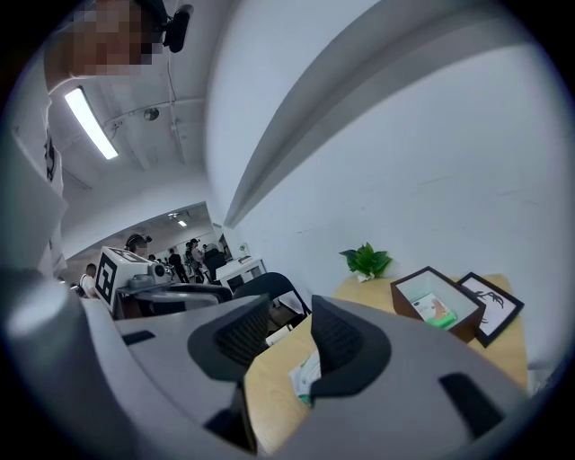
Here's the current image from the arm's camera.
Between pixel x=351, y=312 and pixel x=391, y=174, the one that lies farther from the camera is pixel x=391, y=174.
The camera sees pixel x=175, y=202 at a depth of 242 centimeters.
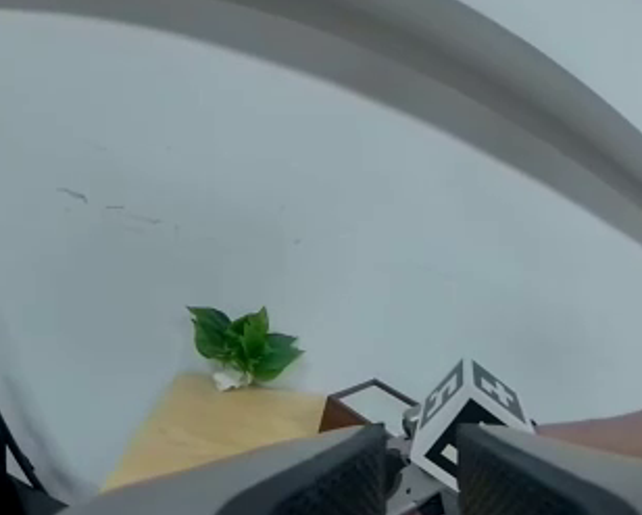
Between pixel x=463, y=234 and pixel x=182, y=455, the one that lies farther from the camera is pixel x=463, y=234.
The camera sees pixel x=244, y=426 at a depth of 49 centimeters.
